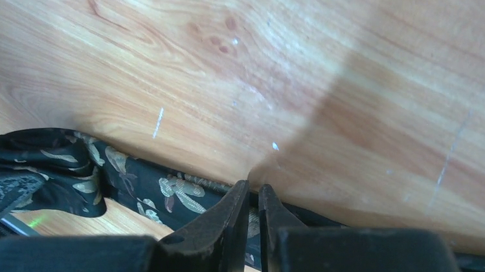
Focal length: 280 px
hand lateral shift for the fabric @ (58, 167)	left by 12.3 centimeters
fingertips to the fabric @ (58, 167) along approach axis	2.1 centimeters
